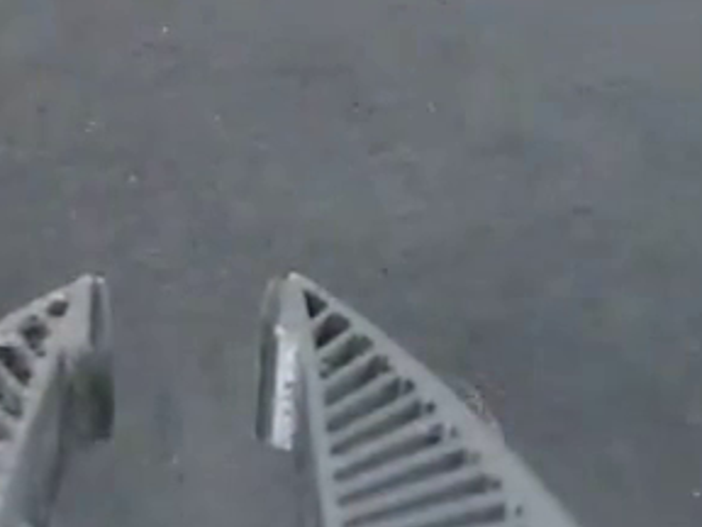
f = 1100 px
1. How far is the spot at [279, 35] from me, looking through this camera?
24.5 cm
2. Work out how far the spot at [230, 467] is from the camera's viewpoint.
20.4 cm
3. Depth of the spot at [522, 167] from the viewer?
23.5 cm
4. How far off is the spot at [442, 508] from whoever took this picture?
9.9 cm
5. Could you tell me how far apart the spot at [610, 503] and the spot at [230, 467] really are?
6.6 cm
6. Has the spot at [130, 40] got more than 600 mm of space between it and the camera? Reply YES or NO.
NO
